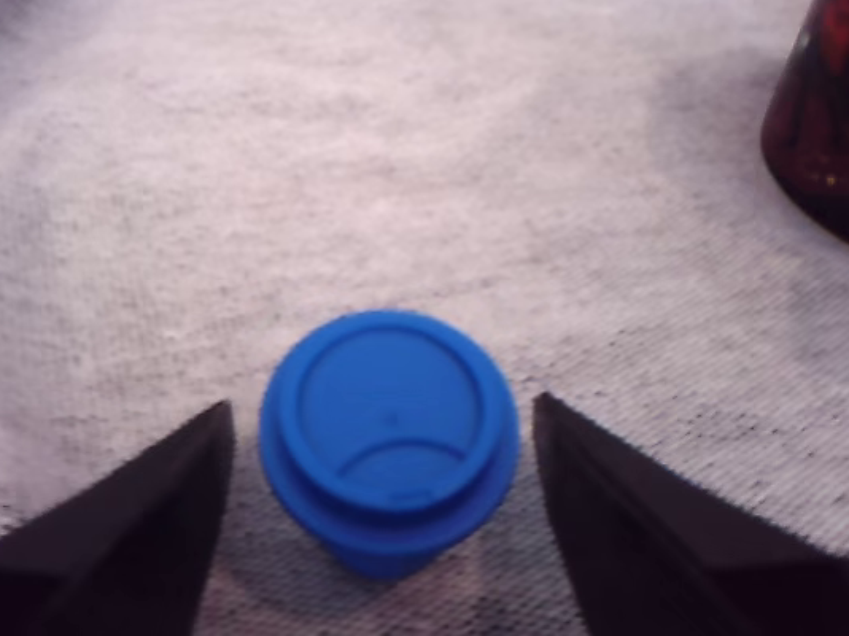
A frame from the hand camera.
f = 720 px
Q: depth of the blue coffee capsule at <390, 439>
I need it in centimeters.
A: From where the picture was taken, the blue coffee capsule at <390, 439> is about 9.3 cm away.
Q: distance camera the red coffee cup at <816, 118>
I need it in centimeters.
A: The z-distance from the camera to the red coffee cup at <816, 118> is 16.0 cm.
Q: For my lab report, what is the width of the blue coffee capsule at <390, 439>? I need it in centimeters.
A: Side to side, the width of the blue coffee capsule at <390, 439> is about 3.4 cm.
Q: Please determine how far apart the blue coffee capsule at <390, 439> and the red coffee cup at <816, 118> are. I need it in centimeters.
A: The actual distance between the blue coffee capsule at <390, 439> and the red coffee cup at <816, 118> is close to 13.1 cm.
